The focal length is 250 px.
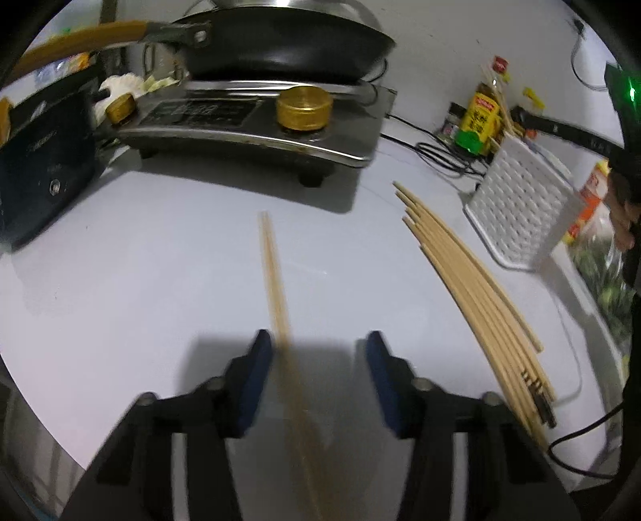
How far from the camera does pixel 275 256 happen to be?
0.17 meters

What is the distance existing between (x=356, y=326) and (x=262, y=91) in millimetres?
230

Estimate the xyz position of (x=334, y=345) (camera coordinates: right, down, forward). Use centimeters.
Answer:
(0.9, 4.1, 13.4)

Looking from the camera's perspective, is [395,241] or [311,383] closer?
[311,383]

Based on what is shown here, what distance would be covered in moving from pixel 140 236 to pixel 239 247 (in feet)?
0.29

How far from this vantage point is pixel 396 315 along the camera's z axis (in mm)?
153

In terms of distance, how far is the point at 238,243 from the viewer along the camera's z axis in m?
0.17

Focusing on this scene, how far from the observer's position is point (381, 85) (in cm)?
44.4

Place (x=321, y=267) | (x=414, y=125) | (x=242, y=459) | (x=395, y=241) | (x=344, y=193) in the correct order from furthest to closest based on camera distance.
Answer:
(x=414, y=125) → (x=344, y=193) → (x=395, y=241) → (x=321, y=267) → (x=242, y=459)

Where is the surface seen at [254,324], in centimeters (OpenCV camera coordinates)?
(-3.6, 2.9, 13.5)

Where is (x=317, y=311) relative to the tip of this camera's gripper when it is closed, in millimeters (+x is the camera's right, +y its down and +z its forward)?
(0, -12, 16)

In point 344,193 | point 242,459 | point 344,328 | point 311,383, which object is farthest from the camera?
point 344,193

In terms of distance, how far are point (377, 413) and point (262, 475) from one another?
0.07m

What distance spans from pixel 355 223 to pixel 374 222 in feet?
0.06

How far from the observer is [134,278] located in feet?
0.45

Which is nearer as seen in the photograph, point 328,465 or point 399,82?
point 328,465

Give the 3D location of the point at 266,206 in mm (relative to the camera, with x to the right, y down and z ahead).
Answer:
(-43, -57, 201)

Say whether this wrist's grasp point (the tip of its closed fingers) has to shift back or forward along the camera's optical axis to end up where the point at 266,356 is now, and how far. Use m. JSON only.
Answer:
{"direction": "back", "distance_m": 0.024}

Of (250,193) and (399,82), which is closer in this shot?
(250,193)

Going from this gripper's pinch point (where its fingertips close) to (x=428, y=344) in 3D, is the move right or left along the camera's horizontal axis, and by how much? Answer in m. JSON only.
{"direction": "right", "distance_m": 0.072}

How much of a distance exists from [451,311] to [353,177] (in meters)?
0.17

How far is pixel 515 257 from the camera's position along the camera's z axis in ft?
0.63

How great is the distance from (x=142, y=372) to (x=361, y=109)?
262mm

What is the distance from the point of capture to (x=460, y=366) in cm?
13.4

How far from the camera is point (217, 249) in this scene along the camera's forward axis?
16.4cm

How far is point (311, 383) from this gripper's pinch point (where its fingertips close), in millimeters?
25

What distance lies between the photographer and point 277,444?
0.10 meters
